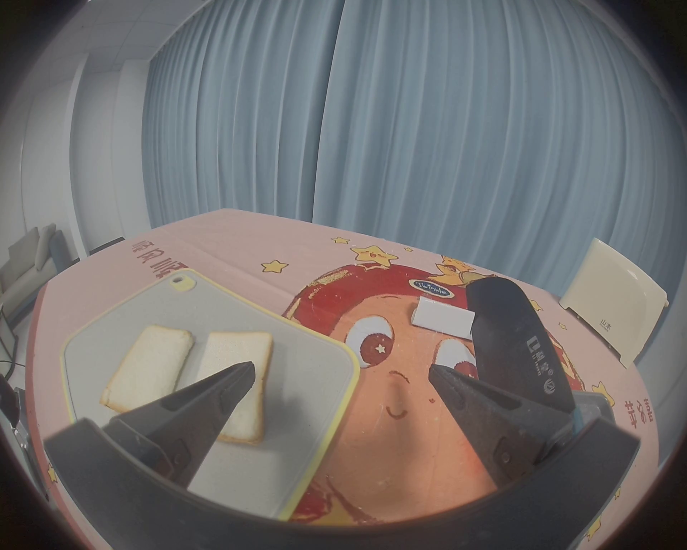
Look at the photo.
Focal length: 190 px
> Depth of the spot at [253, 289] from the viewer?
198 millimetres.
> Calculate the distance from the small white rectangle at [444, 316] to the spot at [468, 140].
830 millimetres.
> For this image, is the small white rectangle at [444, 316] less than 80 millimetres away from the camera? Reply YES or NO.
NO.
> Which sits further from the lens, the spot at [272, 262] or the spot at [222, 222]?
The spot at [222, 222].
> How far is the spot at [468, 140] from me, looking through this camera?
571 millimetres.
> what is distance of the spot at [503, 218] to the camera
645 millimetres.
